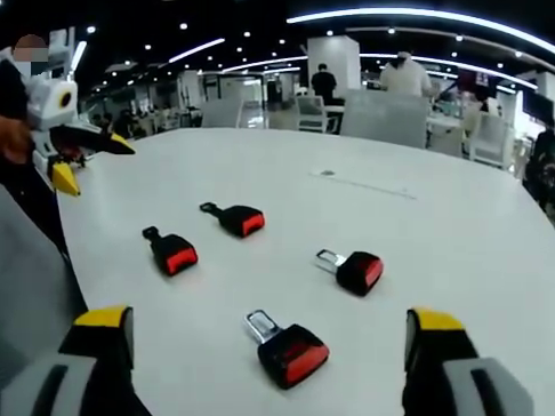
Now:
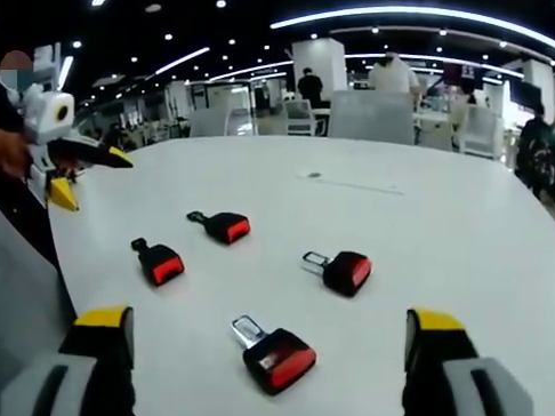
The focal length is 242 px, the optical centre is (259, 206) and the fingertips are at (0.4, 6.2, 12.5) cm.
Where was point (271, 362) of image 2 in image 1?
[286, 357]
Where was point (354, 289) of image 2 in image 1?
[366, 289]
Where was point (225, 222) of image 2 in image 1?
[240, 215]
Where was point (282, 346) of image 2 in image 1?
[297, 342]
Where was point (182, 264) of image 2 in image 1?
[195, 255]
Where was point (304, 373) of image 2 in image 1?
[317, 369]
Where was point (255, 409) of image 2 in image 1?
[266, 405]
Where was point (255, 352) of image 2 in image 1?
[269, 347]
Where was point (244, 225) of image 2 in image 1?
[259, 219]
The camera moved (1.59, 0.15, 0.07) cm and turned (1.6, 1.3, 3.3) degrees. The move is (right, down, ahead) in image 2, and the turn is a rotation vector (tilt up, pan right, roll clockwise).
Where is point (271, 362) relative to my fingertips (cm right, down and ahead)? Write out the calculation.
Same point in image 1: (286, 357)
Lens distortion: too large to triangulate
Depth by eye ~ 16.2 cm
Right of the camera ~ 0.9 cm
Down from the camera ~ 12.3 cm
From the fingertips = (right, down, depth) - fingertips = (0.9, 12.3, 16.2) - (0.4, 6.2, 12.5) = (0.5, 6.1, 3.7) cm
Would the fingertips close on that exact spot? no
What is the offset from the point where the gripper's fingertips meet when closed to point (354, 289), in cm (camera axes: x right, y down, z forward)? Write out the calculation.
Same point in image 1: (366, 289)
Lens distortion: too large to triangulate
Depth by eye ~ 24.1 cm
Right of the camera ~ 10.5 cm
Down from the camera ~ 9.2 cm
From the fingertips = (right, down, depth) - fingertips = (10.5, 9.2, 24.1) - (0.4, 6.2, 12.5) = (10.1, 3.0, 11.6) cm
Would the fingertips close on that exact spot? no
